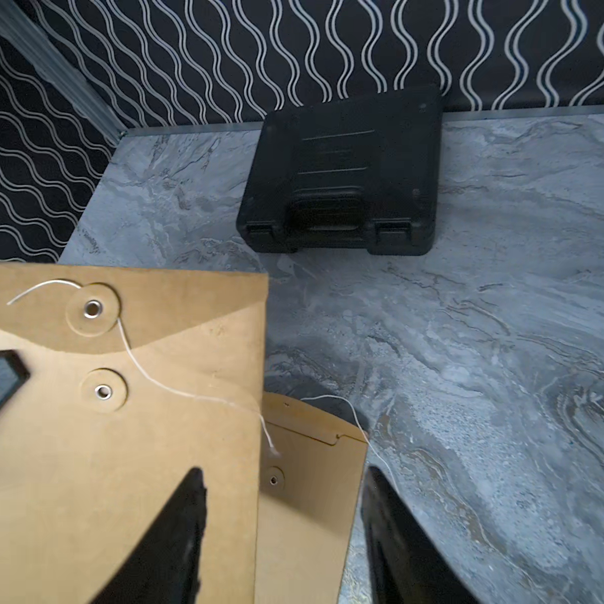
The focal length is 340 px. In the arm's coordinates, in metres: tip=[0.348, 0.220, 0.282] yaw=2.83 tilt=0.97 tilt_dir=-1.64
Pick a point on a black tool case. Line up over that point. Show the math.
Black tool case: at (341, 185)
Going straight down, the gripper lands at: (379, 483)
Offset right in the picture ≈ -0.004 m
Offset up in the picture ≈ 0.289 m
Picture right, in the arm's axes = (cos(yaw), sin(yaw)) = (cos(2.83), sin(2.83)) = (-0.952, 0.307)
Picture up, in the arm's axes = (-sin(yaw), cos(yaw)) = (-0.307, -0.952)
Move = offset right × picture right + offset up × picture up = -0.004 × (-0.952, 0.307) + 0.289 × (-0.307, -0.952) = (-0.085, -0.276) m
New position = tip + move = (0.348, 0.220) + (-0.085, -0.276) = (0.263, -0.056) m
Length of the move = √((-0.085)² + (-0.276)²) = 0.289 m
Lined up before the move (within 0.02 m)? 0.289 ≥ 0.02, so no
